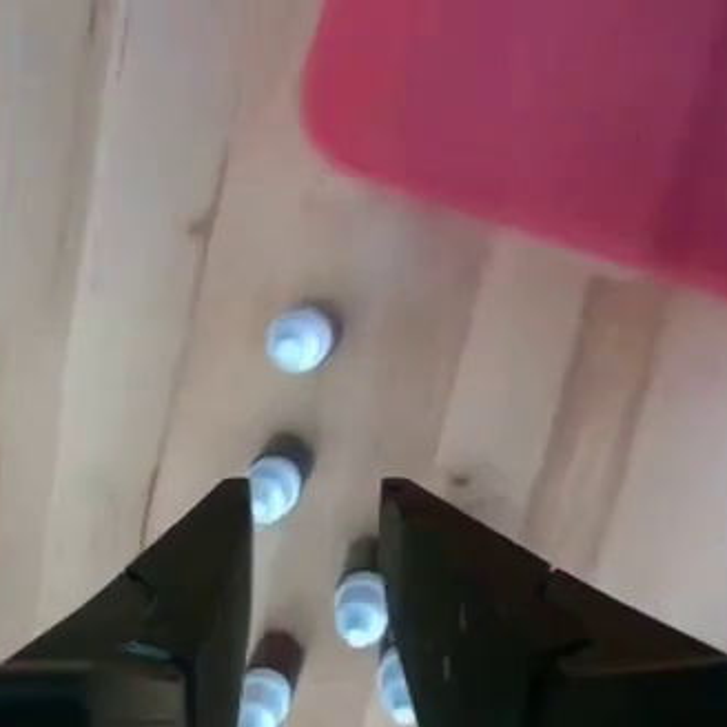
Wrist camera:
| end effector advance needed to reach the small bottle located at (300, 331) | 0.095 metres |
